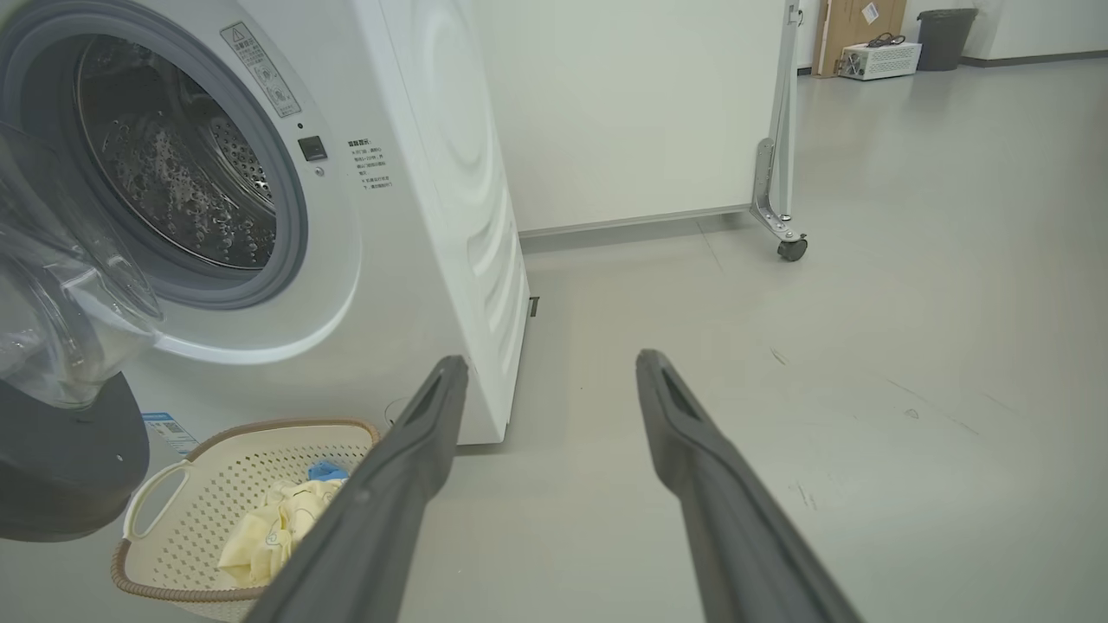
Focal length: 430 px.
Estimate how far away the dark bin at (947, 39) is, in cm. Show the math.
True size ≈ 26.5 cm
Opposite edges: (918, 39), (966, 39)
Size in the image = 966 - 918 = 48 px
Depth = focal length · true size / size in the image = 430 · 26.5 / 48 = 237.4 cm
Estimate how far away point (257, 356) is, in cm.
57.5
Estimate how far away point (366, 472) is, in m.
0.08
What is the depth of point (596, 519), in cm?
56.2
